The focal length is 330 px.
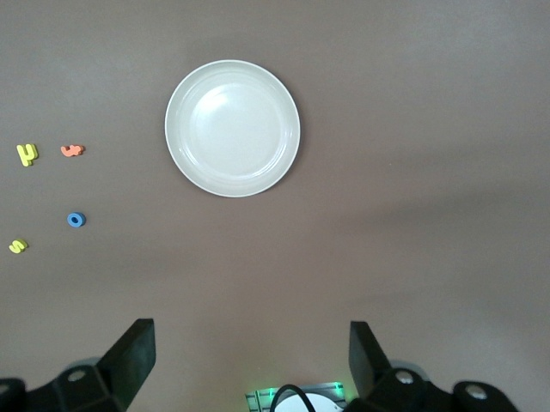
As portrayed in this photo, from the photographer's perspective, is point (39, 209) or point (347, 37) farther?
point (39, 209)

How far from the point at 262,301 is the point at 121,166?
333mm

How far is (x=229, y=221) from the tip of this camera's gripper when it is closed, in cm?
40.0

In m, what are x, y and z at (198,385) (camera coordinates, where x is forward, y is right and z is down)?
(0.666, -0.160, 0.361)

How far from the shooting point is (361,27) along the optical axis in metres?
0.47

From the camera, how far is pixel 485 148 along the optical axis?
0.51 metres

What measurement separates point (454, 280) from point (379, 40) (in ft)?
1.37

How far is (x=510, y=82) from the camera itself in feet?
1.58

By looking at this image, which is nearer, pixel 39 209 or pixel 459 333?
pixel 39 209

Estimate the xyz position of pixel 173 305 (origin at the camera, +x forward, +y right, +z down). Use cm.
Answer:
(60.9, -19.1, 18.2)

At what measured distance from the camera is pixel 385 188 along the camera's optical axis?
0.54 meters

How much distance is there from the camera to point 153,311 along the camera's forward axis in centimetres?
61.3

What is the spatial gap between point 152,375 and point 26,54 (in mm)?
600

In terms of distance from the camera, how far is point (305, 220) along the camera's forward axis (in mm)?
553

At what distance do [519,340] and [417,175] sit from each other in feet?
1.29

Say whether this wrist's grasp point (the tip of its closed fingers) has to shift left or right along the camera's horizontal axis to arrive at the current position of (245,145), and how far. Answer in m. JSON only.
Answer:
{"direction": "left", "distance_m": 0.038}

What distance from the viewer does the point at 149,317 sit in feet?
2.02

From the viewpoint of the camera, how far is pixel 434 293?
593 millimetres

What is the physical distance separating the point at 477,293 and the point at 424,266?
4.55 inches

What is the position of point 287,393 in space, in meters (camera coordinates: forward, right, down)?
(0.664, 0.021, 0.375)

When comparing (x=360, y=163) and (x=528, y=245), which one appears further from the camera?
(x=528, y=245)

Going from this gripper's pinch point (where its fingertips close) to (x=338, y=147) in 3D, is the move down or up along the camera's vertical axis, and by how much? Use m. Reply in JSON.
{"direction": "up", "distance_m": 0.153}

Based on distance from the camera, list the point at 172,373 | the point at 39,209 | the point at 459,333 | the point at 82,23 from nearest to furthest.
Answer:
the point at 82,23 < the point at 39,209 < the point at 459,333 < the point at 172,373

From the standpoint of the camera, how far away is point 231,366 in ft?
2.13

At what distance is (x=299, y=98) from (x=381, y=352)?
43.3 centimetres

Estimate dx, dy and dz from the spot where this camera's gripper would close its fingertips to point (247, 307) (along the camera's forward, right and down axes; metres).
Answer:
(0.443, -0.043, 0.124)

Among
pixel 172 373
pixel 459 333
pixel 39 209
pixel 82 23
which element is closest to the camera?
pixel 82 23
